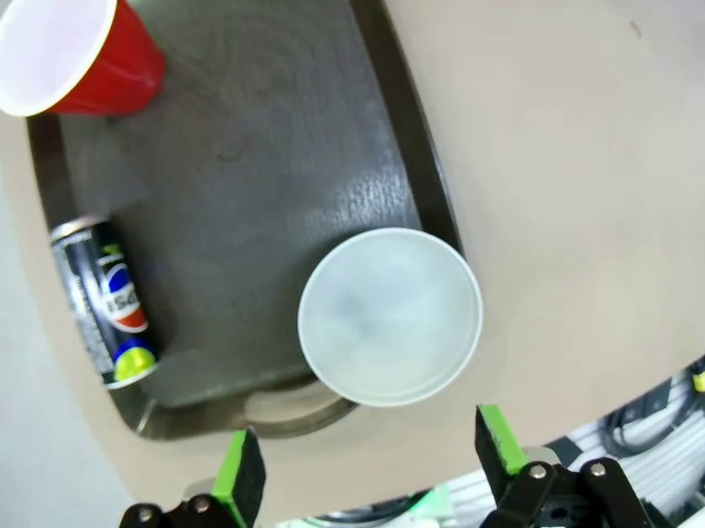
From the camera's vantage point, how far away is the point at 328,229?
285 mm

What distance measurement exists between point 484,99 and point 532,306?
0.180 meters

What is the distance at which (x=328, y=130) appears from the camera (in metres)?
0.272

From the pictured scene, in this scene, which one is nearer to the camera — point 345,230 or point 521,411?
point 345,230

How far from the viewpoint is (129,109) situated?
0.244 m

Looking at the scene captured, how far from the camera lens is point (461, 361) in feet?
0.868

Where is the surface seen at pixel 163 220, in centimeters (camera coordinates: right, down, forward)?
(-13.2, -3.8, 27.1)

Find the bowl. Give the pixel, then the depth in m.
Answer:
[390, 317], 0.289 m

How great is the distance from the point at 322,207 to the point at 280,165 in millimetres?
42

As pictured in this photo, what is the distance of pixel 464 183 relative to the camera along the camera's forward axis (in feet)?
0.966

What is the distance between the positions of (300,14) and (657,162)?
0.383 meters

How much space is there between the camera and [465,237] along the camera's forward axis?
0.301m

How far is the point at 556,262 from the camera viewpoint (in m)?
0.319

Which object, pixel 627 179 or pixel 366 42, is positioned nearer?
pixel 366 42

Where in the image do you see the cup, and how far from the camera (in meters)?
(76, 55), 0.149 meters

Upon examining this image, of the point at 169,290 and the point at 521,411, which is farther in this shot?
the point at 521,411

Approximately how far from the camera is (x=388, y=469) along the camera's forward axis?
329mm

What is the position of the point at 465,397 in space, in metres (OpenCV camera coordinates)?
(0.106, 0.109, 0.326)

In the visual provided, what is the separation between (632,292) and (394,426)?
0.926ft
